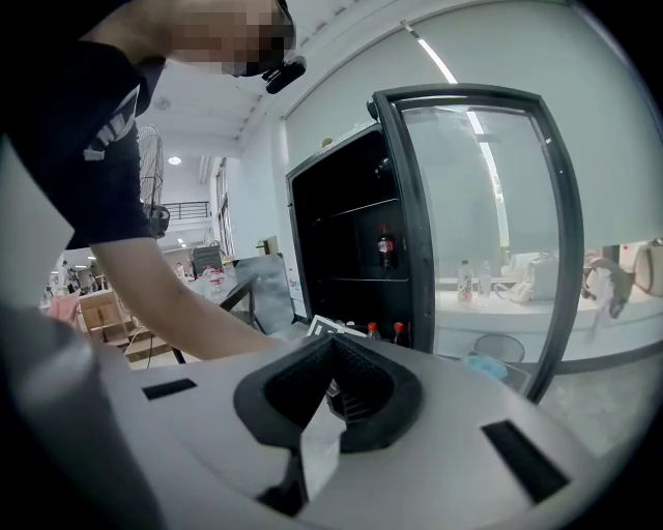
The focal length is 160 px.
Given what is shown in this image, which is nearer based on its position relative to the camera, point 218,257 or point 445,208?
point 445,208

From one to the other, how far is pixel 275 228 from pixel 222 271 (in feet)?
3.79

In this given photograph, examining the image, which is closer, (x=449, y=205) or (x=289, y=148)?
(x=449, y=205)

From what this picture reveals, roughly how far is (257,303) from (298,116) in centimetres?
225.2

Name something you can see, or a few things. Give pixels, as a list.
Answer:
- glass door (471, 206)

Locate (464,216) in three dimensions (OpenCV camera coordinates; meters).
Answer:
(0.723, -0.236, 0.698)

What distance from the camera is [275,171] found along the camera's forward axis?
5.431ft

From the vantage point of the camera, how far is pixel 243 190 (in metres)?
2.33

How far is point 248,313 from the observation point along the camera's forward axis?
1037 millimetres

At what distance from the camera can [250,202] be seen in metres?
2.17

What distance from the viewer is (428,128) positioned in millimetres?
716

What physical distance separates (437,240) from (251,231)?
7.969 ft

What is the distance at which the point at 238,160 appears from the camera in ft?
8.04

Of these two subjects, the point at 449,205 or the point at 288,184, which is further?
the point at 449,205

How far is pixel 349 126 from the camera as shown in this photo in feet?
3.56

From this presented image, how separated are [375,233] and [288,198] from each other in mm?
367

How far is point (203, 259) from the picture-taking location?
93.33 inches

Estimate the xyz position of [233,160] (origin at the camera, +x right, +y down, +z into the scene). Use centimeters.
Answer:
(-215.3, -211.7, 266.9)
